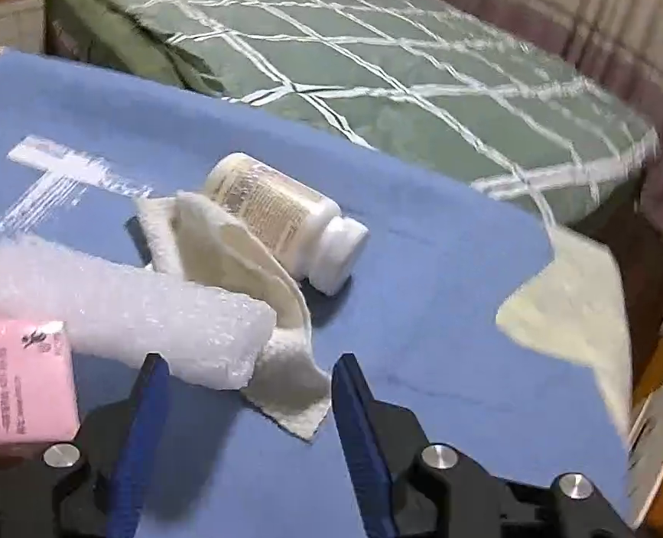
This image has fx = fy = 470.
camera distance: pixel (14,167) less than pixel (631,63)? (Y/N)
Y
What depth does the camera see pixel (488,155) at in millimeters? Number only.
840
Say whether pixel (461,392) is located less than 490 mm from the camera that shot this. (Y/N)
Y
If you stretched a string from pixel (271,116) straight to pixel (631,63), how long would it be in millimeters? Number only.
2687
Compute the depth of pixel (271,116) in camera coordinates. Report lengths in millimeters. Number only.
333
For this image, determine the depth of pixel (144,381). Report lengths in millimeters. Number only.
103
What's the depth to pixel (440,178) in millimeters? Number only.
322
